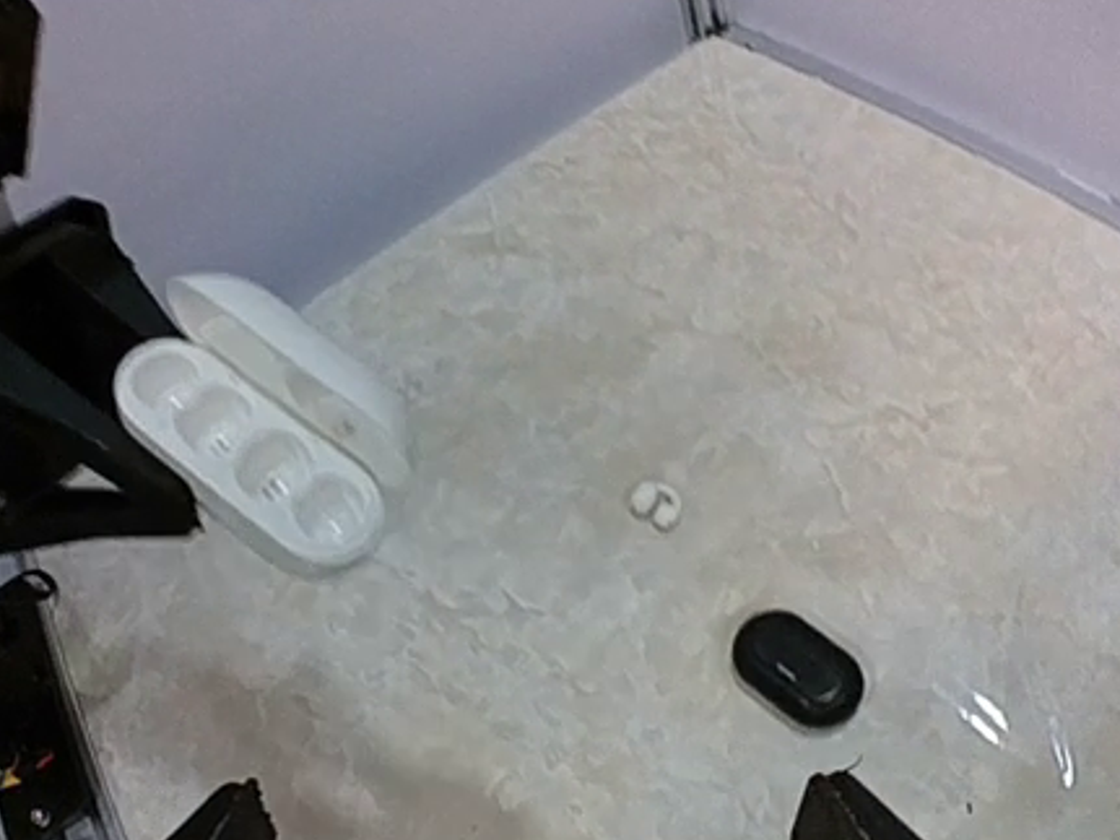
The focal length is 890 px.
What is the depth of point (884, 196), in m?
0.56
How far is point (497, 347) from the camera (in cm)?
57.2
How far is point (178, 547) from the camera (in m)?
0.54
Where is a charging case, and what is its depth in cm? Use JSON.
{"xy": [279, 430], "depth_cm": 17.2}
